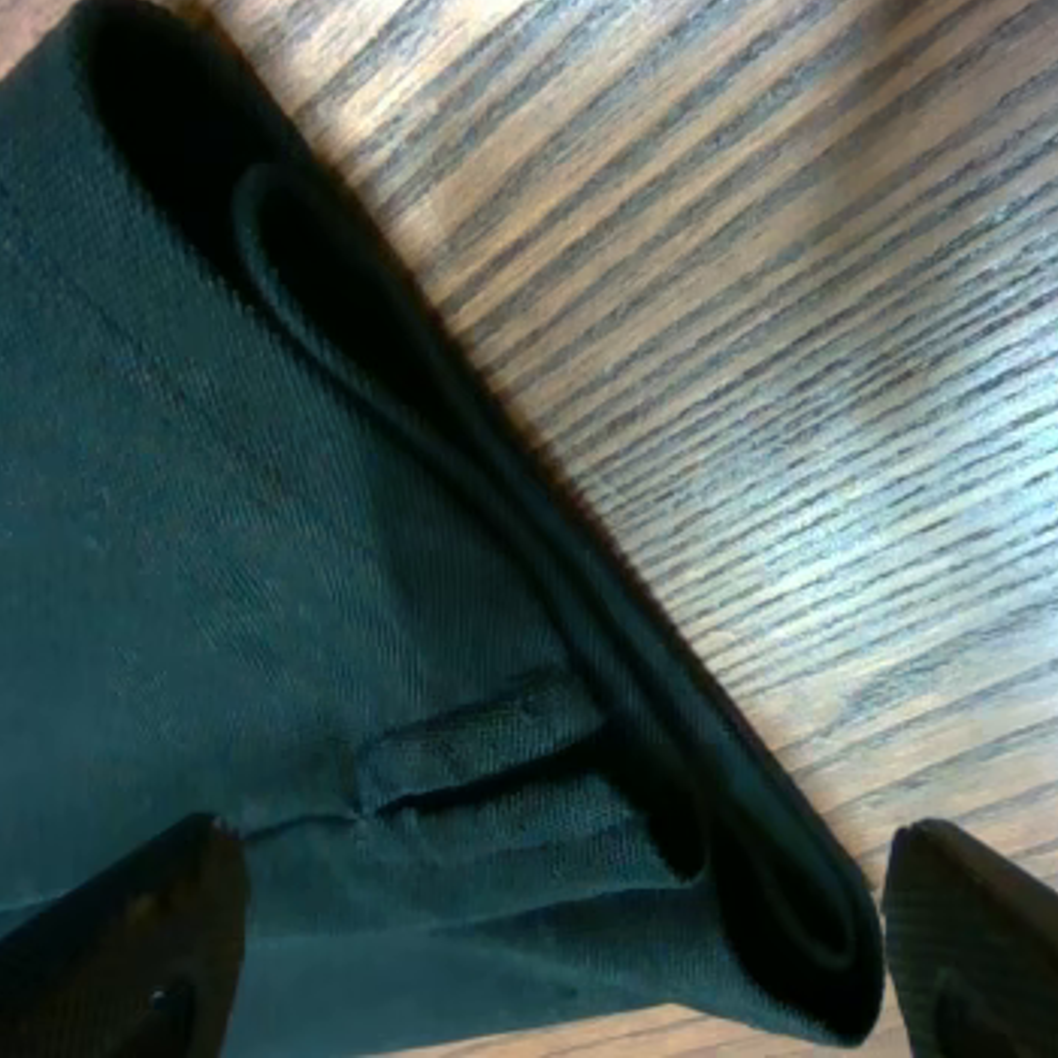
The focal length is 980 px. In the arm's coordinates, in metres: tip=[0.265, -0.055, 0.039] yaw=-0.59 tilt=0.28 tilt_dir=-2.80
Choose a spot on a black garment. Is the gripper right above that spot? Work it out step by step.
Black garment: pixel (98, 554)
Going straight down, the gripper lands at: (623, 565)
Error right in the image ≈ -0.072 m
Error up in the image ≈ -0.002 m
Image right, in the arm's axes = (cos(yaw), sin(yaw)) = (cos(-0.59), sin(-0.59)) = (0.831, -0.556)
Image up, in the arm's axes = (-sin(yaw), cos(yaw)) = (0.556, 0.831)
Move = error right · image right + error up · image up = -0.072 · (0.831, -0.556) + (-0.002) · (0.556, 0.831) = (-0.061, 0.038) m
Goal = tip + move = (0.265, -0.055) + (-0.061, 0.038) = (0.204, -0.017) m
Length of the move = √((-0.061)² + 0.038²) = 0.072 m
Lined up (within 0.02 m)? 0.072 ≥ 0.02, so no
